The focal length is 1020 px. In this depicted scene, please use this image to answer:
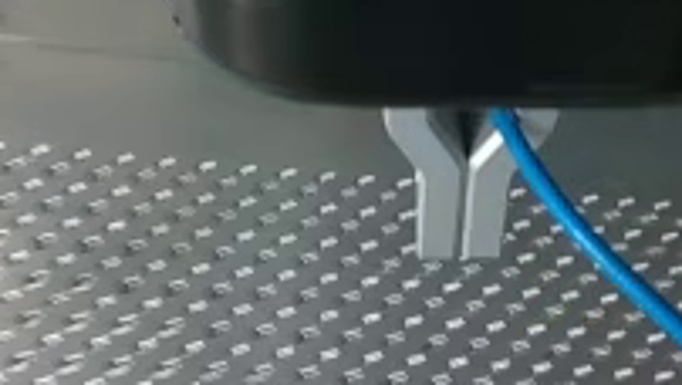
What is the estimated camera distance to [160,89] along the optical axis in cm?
53.6

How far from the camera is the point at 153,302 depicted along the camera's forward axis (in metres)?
0.466

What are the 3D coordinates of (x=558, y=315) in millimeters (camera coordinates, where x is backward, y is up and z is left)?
(-495, -60, -106)

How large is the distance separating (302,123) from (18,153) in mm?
140

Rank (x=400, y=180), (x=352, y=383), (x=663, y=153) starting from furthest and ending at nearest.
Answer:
(x=663, y=153)
(x=400, y=180)
(x=352, y=383)

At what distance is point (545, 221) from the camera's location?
20.59 inches

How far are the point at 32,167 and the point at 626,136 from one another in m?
0.313

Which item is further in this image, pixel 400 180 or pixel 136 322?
pixel 400 180

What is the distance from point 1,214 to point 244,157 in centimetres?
11.7

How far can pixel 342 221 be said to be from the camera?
505 millimetres

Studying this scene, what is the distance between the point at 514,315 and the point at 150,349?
172 mm

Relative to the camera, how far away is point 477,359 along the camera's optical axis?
47.2 centimetres

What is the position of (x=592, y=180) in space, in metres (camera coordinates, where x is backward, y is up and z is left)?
(-0.542, 0.006, -0.134)

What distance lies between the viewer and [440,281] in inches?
19.38

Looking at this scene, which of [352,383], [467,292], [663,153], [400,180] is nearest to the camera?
[352,383]

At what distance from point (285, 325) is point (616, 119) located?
0.757ft

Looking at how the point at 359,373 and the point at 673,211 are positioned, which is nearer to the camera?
the point at 359,373

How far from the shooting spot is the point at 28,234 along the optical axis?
477 mm

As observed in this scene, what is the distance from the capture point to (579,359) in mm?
479

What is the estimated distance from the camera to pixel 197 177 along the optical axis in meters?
0.508

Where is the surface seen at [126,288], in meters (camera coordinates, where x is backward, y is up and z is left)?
(-0.469, -0.043, 0.097)

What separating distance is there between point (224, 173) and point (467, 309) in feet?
0.449

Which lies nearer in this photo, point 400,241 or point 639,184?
point 400,241
